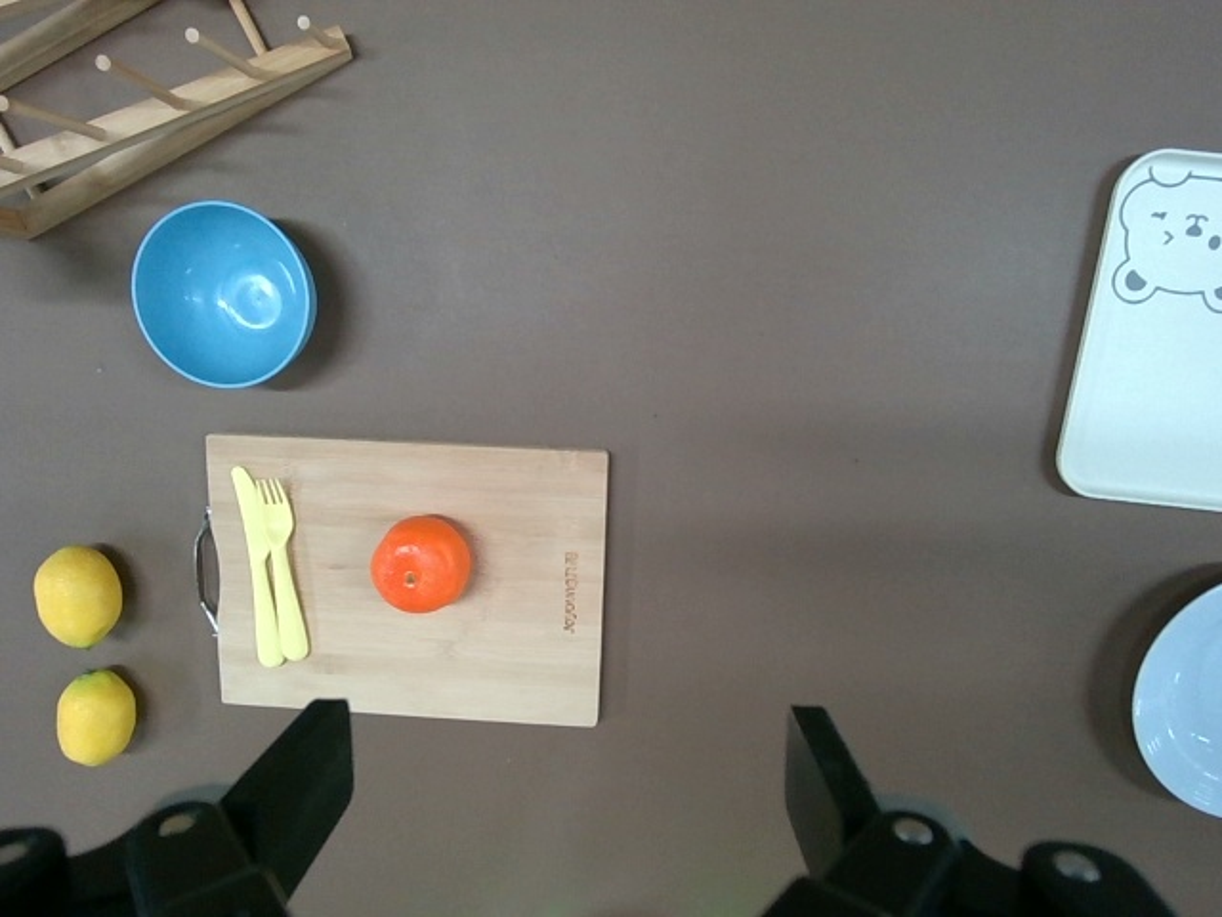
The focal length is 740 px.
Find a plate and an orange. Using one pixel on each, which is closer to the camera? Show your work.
Plate: pixel (1177, 696), depth ≈ 61.3 cm
Orange: pixel (422, 558), depth ≈ 55.5 cm
Depths: 55.5 < 61.3
Closer: orange
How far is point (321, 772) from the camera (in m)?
0.136
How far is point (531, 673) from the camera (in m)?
0.629
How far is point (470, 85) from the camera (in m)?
0.561
